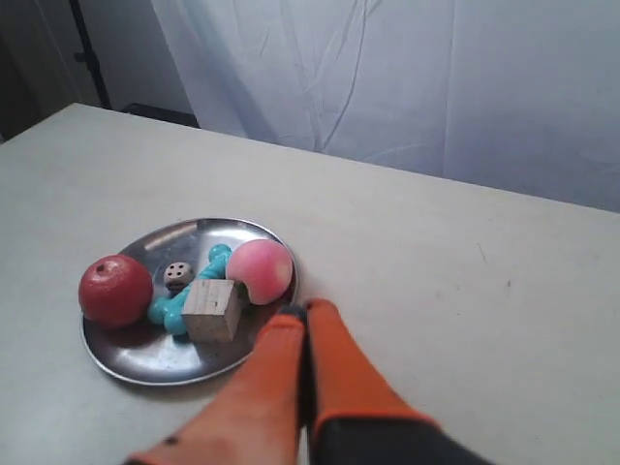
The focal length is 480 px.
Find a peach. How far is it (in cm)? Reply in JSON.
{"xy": [260, 272], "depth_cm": 53.5}
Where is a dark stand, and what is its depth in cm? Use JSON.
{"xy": [88, 49], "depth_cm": 108.0}
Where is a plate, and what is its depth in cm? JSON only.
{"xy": [146, 359], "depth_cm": 52.7}
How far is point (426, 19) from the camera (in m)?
0.73
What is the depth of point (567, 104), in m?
0.70
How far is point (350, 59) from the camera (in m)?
0.84
